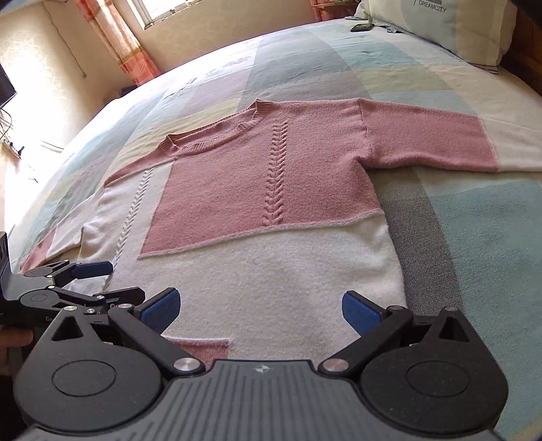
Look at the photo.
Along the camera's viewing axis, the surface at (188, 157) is 391 millimeters out.
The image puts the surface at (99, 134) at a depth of 815 millimeters.
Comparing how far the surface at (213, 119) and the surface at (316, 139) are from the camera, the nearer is the surface at (316, 139).
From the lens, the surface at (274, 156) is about 305 millimeters away.
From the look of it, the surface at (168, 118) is 553 millimeters from the camera.
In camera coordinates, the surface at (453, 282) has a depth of 156 millimeters.
